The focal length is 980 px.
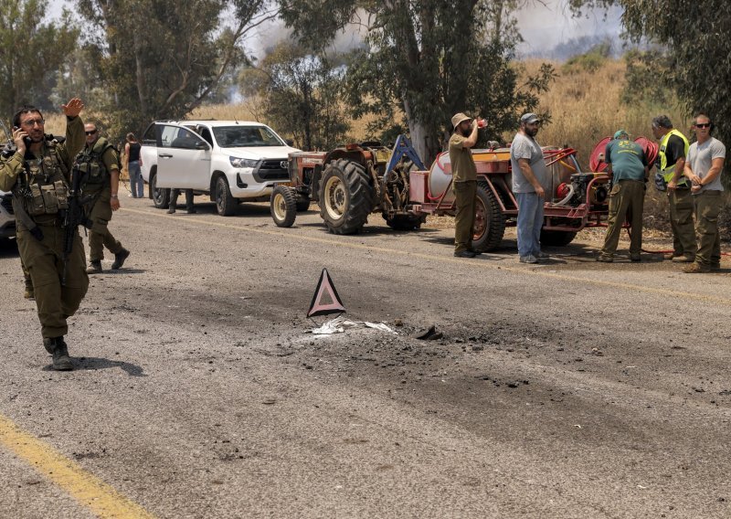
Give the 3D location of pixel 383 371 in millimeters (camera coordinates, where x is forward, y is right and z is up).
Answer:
(7090, 129, -811)

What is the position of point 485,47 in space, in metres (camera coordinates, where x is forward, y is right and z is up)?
(22.86, 2.81, 4.96)

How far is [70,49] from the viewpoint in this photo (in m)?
43.6

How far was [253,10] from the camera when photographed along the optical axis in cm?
3750

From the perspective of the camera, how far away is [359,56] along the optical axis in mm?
22594

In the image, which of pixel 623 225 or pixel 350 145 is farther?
pixel 350 145

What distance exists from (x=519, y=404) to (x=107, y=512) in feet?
9.14

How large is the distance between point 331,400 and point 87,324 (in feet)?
11.4

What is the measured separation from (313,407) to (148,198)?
852 inches

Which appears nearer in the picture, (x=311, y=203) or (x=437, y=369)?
(x=437, y=369)

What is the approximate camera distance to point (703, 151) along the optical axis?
1180 cm

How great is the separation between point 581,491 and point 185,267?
8679 millimetres

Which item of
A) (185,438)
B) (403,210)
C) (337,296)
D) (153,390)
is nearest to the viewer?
(185,438)

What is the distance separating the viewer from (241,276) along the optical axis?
11.8 metres

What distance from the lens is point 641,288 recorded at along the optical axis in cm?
1062

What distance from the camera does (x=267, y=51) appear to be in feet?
115

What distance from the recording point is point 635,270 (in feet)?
39.9

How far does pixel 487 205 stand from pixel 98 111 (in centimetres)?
3143

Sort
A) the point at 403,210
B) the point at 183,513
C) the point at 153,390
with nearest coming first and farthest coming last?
the point at 183,513 < the point at 153,390 < the point at 403,210

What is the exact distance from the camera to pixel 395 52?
2173cm

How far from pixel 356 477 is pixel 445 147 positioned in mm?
19075

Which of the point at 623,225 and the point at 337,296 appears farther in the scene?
the point at 623,225

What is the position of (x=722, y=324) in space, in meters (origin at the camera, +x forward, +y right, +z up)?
(8.66, 3.16, -0.58)
